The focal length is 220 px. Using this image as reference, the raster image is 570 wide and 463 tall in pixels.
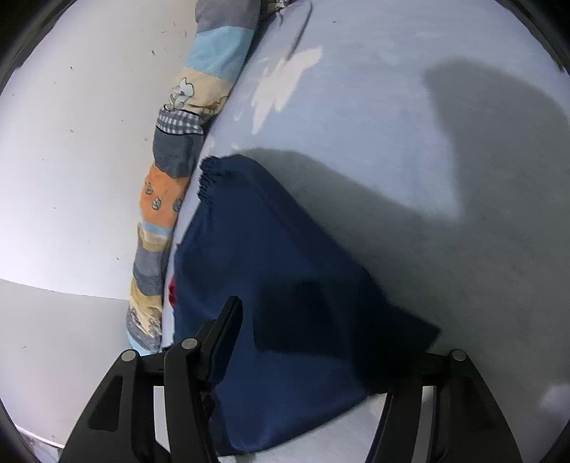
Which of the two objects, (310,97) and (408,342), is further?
(310,97)

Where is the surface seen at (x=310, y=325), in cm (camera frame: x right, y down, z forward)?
(1.1, 4.3, 11.3)

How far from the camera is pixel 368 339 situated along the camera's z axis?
8.2 cm

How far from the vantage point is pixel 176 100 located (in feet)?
1.20

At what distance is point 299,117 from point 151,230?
55.9cm

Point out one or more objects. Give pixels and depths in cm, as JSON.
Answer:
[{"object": "pale blue bed", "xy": [392, 125], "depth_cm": 8.8}]

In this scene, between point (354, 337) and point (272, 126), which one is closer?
point (354, 337)

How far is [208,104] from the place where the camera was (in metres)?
0.36

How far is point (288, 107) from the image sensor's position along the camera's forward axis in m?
0.17

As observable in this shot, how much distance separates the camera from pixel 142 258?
582 mm

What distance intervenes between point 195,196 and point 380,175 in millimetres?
425

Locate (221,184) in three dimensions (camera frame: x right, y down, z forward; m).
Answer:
(-0.072, -0.063, 0.219)

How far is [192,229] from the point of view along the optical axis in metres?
0.27

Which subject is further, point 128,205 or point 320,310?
point 128,205

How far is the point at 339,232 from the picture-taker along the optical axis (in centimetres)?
11.2

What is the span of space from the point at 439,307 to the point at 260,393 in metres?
0.13

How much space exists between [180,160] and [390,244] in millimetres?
499

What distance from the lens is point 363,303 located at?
9.0 centimetres
